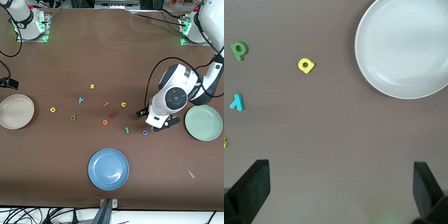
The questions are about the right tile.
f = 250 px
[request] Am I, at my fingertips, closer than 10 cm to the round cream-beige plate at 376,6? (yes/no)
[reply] no
